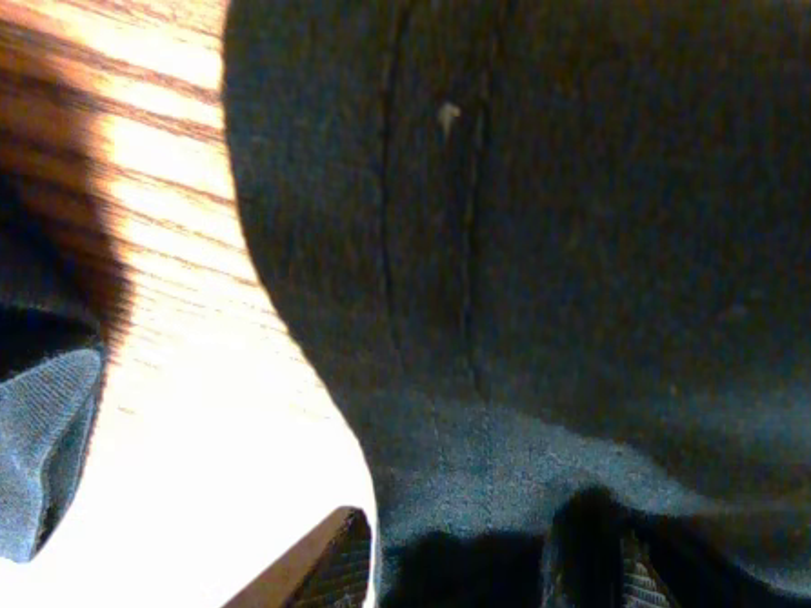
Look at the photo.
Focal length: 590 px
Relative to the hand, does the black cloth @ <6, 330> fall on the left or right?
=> left
